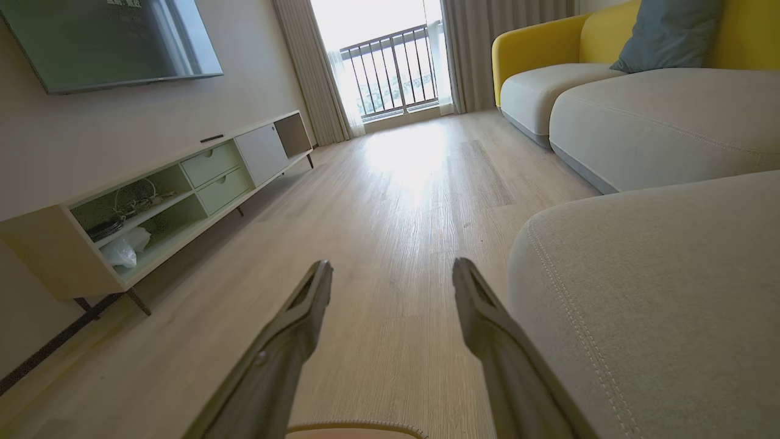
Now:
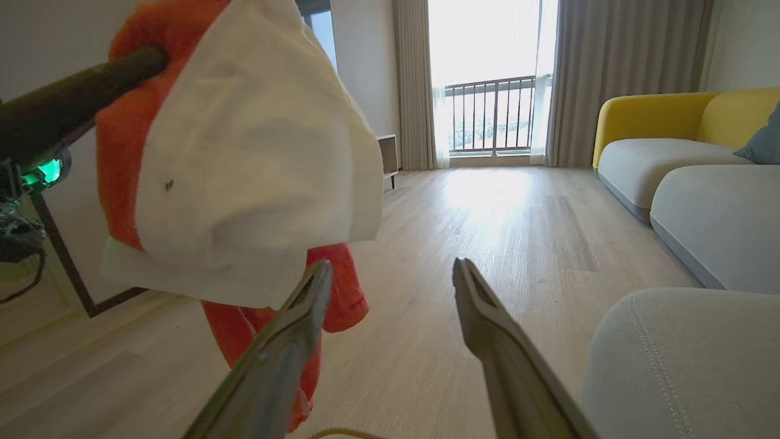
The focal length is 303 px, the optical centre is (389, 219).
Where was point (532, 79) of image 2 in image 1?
[424, 28]
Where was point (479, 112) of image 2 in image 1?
[381, 71]
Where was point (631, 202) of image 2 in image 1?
[533, 132]
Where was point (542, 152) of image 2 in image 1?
[450, 101]
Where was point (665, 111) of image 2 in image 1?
[547, 41]
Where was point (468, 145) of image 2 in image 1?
[378, 107]
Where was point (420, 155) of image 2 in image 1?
[333, 126]
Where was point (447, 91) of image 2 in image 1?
[343, 54]
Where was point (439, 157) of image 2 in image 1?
[352, 125]
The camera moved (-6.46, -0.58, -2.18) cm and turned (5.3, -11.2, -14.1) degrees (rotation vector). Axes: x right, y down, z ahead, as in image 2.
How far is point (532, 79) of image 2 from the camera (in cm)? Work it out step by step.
In image 1: (424, 28)
Lens distortion: small
Corrected for the turn = (424, 28) rotated by (-5.3, 11.2, 14.1) degrees = (526, 77)
Parallax in x = 526 - 532 = -6 px, too small to triangulate
Depth ≈ 318.9 cm
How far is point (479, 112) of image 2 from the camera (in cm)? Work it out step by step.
In image 1: (381, 71)
Lens distortion: small
Corrected for the turn = (381, 71) rotated by (-5.3, 11.2, 14.1) degrees = (472, 111)
Parallax in x = 472 - 479 = -7 px, too small to triangulate
Depth ≈ 348.9 cm
